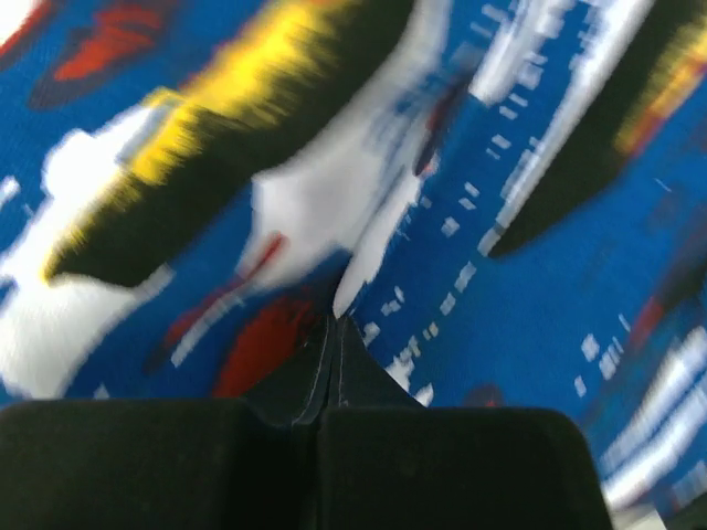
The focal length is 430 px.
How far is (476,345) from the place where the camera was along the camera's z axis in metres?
0.14

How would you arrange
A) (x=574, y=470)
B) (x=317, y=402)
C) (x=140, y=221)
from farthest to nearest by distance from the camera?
(x=140, y=221) → (x=317, y=402) → (x=574, y=470)

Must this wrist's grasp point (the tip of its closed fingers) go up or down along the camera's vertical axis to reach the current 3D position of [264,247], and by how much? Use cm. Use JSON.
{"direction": "up", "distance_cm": 2.5}

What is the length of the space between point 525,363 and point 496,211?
54 millimetres

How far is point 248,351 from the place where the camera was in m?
0.13

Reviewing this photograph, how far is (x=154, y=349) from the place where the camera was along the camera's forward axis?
0.371 ft

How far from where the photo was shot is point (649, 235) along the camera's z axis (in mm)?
132

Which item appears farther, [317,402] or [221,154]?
[221,154]

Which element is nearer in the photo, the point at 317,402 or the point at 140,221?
the point at 317,402

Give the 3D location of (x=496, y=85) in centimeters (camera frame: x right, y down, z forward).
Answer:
(3.8, -5.0, 11.7)

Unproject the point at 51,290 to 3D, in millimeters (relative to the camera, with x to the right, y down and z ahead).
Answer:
(-69, 5, 97)

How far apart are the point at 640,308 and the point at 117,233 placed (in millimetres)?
156

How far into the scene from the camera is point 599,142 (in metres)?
0.12

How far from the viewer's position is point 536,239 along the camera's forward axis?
0.439ft

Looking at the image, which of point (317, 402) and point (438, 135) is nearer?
point (317, 402)

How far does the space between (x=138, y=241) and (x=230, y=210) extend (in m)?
0.02

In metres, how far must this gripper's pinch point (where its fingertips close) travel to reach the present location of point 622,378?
0.10

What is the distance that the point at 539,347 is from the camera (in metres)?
0.14

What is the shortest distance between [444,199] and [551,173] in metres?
0.03

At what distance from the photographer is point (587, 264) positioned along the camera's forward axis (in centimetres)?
13.6

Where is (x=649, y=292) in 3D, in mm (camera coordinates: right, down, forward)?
(95, 7, 139)

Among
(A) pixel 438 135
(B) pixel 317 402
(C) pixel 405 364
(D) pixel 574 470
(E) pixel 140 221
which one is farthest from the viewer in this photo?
(C) pixel 405 364

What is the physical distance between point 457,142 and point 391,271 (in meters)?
0.04

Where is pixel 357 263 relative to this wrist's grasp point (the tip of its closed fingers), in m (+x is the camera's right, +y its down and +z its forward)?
(0.007, -0.021, -0.013)

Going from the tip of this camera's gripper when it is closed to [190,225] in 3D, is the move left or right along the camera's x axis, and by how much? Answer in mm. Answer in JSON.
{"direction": "left", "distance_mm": 34}

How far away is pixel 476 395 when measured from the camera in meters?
0.15
